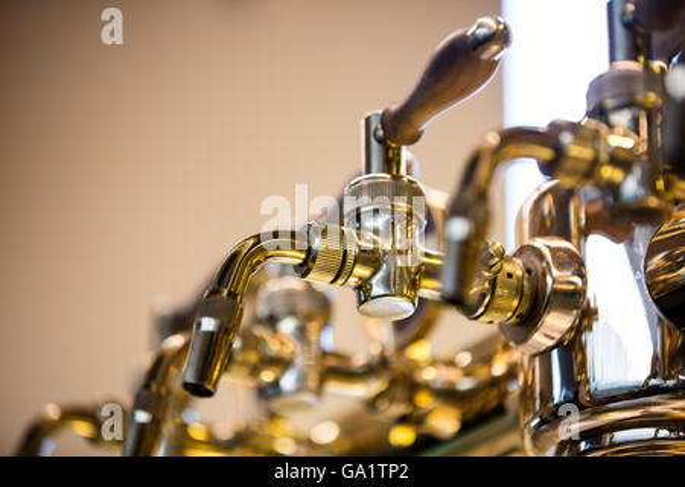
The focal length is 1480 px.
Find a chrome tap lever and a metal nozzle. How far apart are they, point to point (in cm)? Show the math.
Chrome tap lever: pixel (448, 79), depth ≈ 73.4 cm
Metal nozzle: pixel (230, 306), depth ≈ 75.4 cm
Difference across the image ≈ 15.8 cm
Depth difference = 75.4 − 73.4 = 2.0 cm
Distance = √(difference across the image² + depth difference²) = √(15.8² + 2.0²) = 15.9 cm
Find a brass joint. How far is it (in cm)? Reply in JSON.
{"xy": [507, 294], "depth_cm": 78.3}
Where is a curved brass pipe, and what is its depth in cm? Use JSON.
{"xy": [478, 207], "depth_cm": 65.1}
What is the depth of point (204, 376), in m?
0.730
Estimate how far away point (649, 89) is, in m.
0.795
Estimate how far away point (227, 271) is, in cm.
76.3
